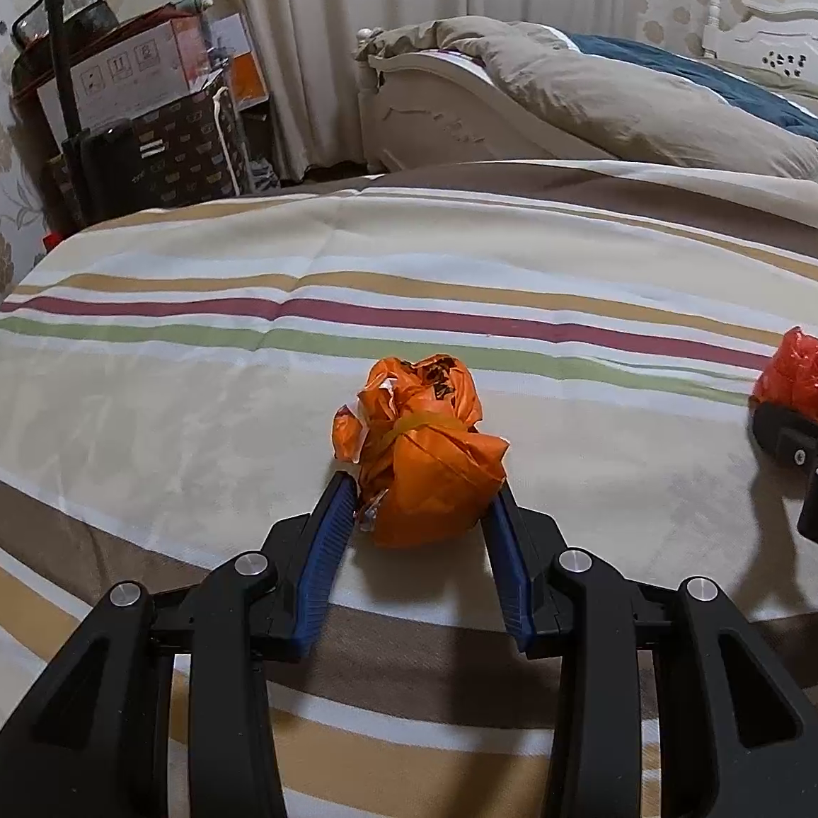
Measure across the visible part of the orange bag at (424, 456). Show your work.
True size ≈ 5.0 cm
Edges: (387, 358), (454, 536)
Size in the image = √((454 - 387)² + (536 - 358)²) = 190 px
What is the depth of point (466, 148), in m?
0.84
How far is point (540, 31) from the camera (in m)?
0.76
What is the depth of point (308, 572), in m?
0.07
